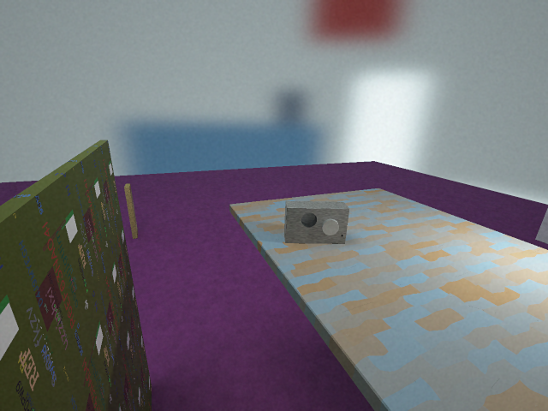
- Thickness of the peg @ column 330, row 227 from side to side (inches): 1.7
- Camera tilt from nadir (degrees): 70
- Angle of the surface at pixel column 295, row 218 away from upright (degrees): 0
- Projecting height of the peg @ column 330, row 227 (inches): 0.3
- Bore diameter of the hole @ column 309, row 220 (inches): 1.6
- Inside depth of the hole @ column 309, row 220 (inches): 1.0
